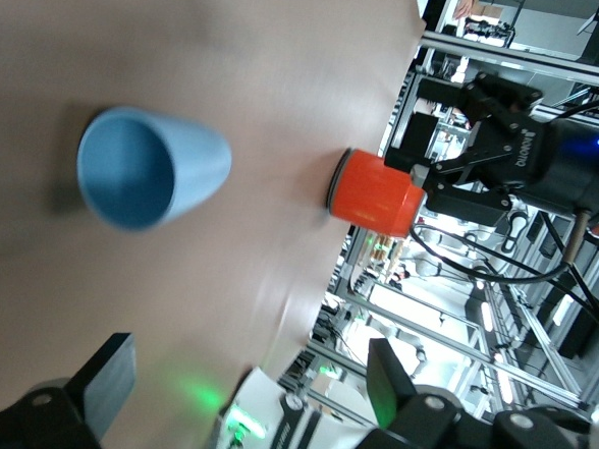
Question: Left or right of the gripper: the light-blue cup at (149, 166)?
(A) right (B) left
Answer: (B) left

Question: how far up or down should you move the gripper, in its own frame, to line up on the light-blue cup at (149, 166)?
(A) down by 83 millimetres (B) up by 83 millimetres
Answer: (B) up by 83 millimetres

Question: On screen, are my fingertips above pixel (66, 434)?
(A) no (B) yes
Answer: (B) yes

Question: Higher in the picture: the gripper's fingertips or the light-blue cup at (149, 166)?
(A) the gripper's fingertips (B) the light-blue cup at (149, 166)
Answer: (B) the light-blue cup at (149, 166)

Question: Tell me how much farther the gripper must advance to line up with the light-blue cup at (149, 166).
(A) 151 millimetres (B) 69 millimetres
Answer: (A) 151 millimetres

